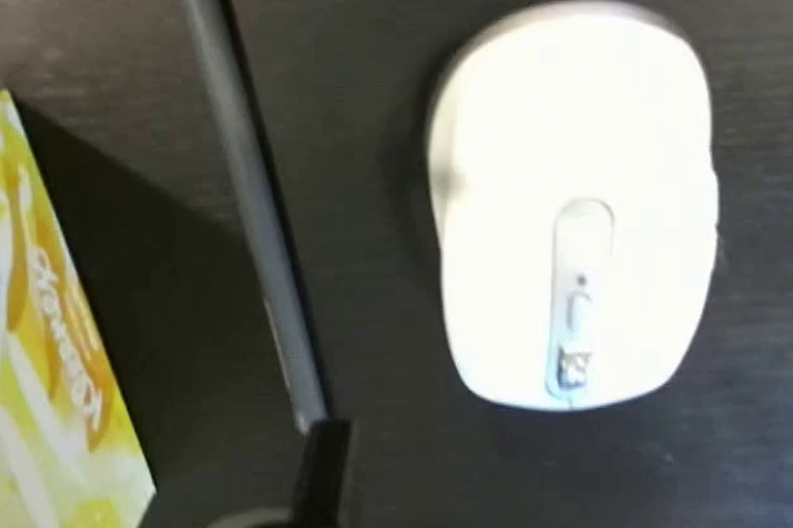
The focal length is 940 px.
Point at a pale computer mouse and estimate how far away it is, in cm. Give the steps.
Pixel: (575, 191)
Endpoints: (558, 2), (592, 408)
Span in the image = sqrt((592 - 558)^2 + (408 - 2)^2) = 407 px
Actual span: about 9.0 cm
Depth = focal length * actual span / span in the image = 940 * 9.0 / 407 = 20.8 cm
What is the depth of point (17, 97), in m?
0.21
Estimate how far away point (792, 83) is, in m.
0.21
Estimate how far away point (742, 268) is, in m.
0.23
